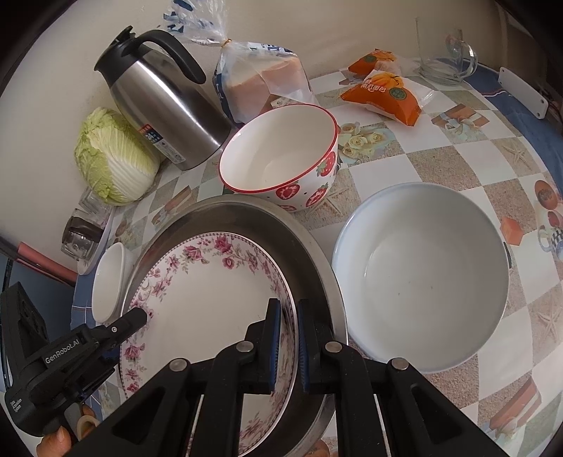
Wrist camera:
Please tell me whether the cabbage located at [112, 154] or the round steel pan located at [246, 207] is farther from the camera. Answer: The cabbage
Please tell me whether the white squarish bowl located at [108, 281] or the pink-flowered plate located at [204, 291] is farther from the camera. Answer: The white squarish bowl
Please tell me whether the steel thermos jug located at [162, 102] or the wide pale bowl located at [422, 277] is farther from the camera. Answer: The steel thermos jug
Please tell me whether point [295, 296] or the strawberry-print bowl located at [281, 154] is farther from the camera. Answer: The strawberry-print bowl located at [281, 154]
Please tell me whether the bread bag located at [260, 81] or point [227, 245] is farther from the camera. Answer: The bread bag located at [260, 81]
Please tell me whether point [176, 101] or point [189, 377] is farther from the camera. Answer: Point [176, 101]
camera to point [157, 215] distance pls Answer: About 0.31 metres
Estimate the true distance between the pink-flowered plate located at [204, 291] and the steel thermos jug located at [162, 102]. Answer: About 0.27 metres
